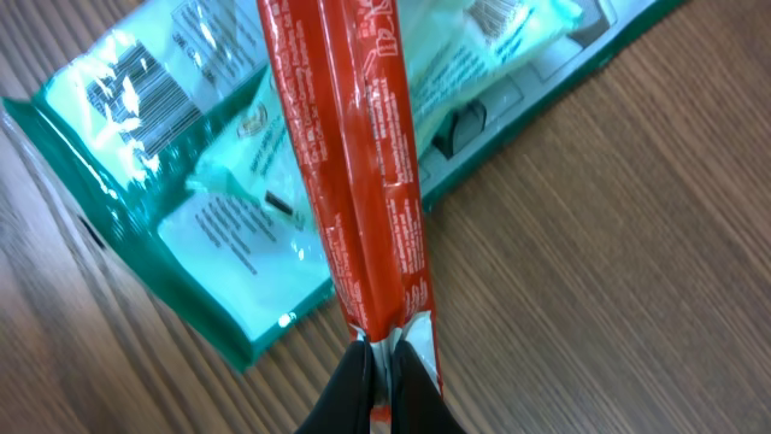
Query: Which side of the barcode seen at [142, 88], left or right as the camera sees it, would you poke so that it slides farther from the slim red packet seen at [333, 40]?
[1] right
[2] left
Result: 1
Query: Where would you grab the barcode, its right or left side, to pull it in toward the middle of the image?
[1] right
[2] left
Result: 1
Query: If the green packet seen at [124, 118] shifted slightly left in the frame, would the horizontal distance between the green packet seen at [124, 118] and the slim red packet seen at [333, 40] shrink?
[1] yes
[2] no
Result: 2
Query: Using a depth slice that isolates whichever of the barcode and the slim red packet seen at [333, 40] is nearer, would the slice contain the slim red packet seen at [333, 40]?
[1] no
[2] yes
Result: 2
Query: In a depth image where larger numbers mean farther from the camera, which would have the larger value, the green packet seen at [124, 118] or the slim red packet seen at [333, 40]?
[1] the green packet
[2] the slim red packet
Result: 1
